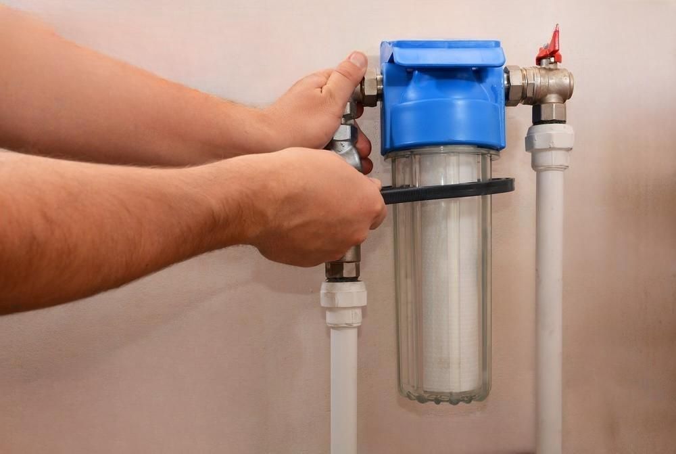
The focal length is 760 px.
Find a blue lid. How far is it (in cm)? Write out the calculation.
Pixel: (443, 93)
Edges: (383, 96), (503, 92)
Apparent size = sqrt((503 - 383)^2 + (96 - 92)^2) = 120 px
Real size ≈ 10.6 cm
Depth = focal length * real size / apparent size = 760 * 10.6 / 120 = 67.1 cm
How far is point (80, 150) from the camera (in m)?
0.694
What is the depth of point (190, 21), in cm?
78.1
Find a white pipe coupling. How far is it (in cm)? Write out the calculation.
Pixel: (549, 146)
Edges: (538, 171), (561, 123)
Apparent size = sqrt((561 - 538)^2 + (171 - 123)^2) = 53 px
Real size ≈ 5.0 cm
Depth = focal length * real size / apparent size = 760 * 5.0 / 53 = 71.7 cm
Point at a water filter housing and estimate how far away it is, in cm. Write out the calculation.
Pixel: (443, 230)
Edges: (443, 40), (443, 400)
Apparent size = 400 - 40 = 360 px
Real size ≈ 32.3 cm
Depth = focal length * real size / apparent size = 760 * 32.3 / 360 = 68.2 cm
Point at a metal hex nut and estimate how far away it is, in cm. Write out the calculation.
Pixel: (514, 85)
Edges: (514, 65), (514, 105)
Apparent size = 105 - 65 = 40 px
Real size ≈ 3.6 cm
Depth = focal length * real size / apparent size = 760 * 3.6 / 40 = 68.4 cm
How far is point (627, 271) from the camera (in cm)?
81.8
